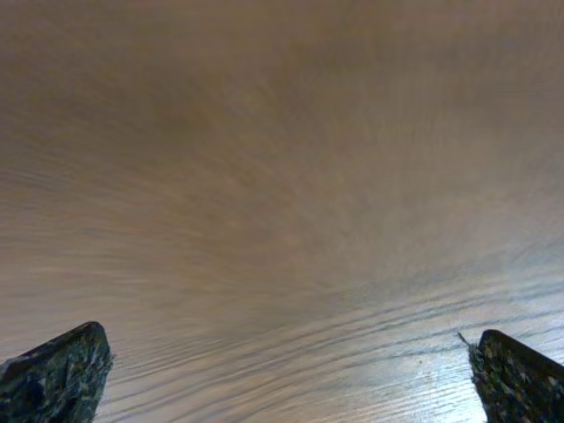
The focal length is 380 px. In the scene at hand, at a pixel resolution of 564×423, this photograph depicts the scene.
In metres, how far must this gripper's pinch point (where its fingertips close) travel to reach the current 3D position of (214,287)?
0.10

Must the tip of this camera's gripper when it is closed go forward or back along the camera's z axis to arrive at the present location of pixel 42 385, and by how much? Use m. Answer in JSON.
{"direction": "back", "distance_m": 0.024}

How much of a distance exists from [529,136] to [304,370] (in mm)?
170

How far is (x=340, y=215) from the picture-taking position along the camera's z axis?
0.19 meters

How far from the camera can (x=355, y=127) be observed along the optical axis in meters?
0.19

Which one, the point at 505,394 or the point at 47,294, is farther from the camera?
the point at 47,294

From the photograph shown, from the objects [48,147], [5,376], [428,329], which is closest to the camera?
[5,376]

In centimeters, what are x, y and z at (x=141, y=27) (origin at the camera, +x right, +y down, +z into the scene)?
(-6.3, -8.3, 17.4)

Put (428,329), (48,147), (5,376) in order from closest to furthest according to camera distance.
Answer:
(5,376)
(48,147)
(428,329)

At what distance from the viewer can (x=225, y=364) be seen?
0.608 ft

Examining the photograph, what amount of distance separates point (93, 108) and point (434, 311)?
19.2 cm

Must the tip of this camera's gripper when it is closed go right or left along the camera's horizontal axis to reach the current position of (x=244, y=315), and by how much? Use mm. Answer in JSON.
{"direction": "left", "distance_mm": 21}

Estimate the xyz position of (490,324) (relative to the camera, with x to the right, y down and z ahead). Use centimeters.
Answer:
(11.2, 6.1, 19.9)

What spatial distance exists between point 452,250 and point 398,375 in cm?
7.1

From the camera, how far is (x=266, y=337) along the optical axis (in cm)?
18.7

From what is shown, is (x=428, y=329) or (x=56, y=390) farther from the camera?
(x=428, y=329)

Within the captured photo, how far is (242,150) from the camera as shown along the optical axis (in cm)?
18.1

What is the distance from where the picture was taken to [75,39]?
17.2 cm

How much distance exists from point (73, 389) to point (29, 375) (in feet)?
0.05

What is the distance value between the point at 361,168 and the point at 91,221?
0.13 m

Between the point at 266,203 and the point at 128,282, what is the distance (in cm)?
7.3

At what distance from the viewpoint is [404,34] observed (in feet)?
0.61

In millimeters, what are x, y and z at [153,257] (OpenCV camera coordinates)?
(-59, 21, 180)

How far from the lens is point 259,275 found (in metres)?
0.18

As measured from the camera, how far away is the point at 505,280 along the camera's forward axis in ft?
0.65

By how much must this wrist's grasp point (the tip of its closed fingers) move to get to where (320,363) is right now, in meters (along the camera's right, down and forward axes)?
(0.016, 0.042, 0.095)

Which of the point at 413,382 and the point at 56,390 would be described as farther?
the point at 413,382
